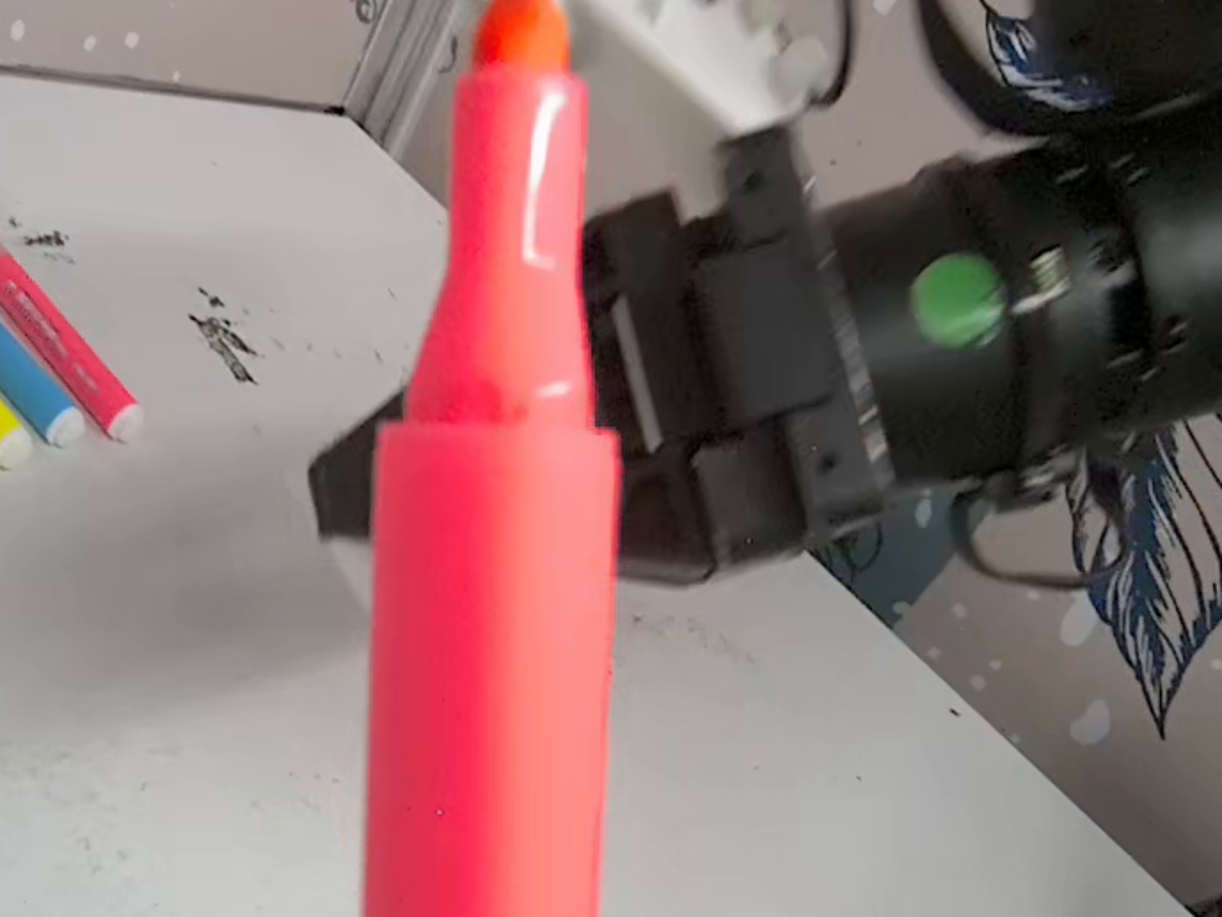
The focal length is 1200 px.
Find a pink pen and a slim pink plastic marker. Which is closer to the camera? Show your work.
Pink pen: at (4, 278), depth: about 48.5 cm
Slim pink plastic marker: at (489, 663), depth: about 6.8 cm
Depths: 6.8 < 48.5
Closer: slim pink plastic marker
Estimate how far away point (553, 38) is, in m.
0.073
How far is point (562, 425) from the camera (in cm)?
6.9
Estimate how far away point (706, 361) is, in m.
0.216
